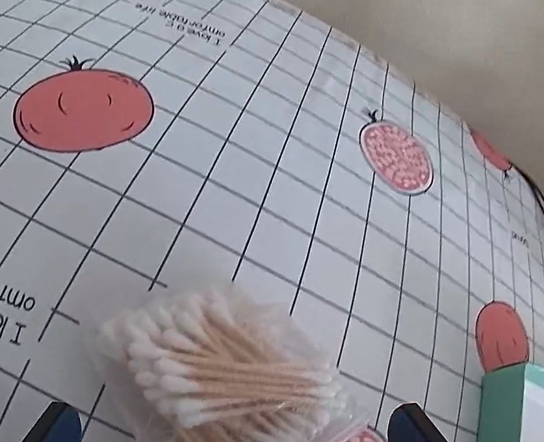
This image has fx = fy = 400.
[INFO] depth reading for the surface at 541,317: 30.6 cm
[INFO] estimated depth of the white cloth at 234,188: 21.7 cm
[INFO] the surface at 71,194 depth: 17.5 cm
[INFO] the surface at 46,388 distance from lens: 12.9 cm
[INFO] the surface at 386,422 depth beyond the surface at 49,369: 5.4 cm
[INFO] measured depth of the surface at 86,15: 24.6 cm
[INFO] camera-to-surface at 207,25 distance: 29.0 cm
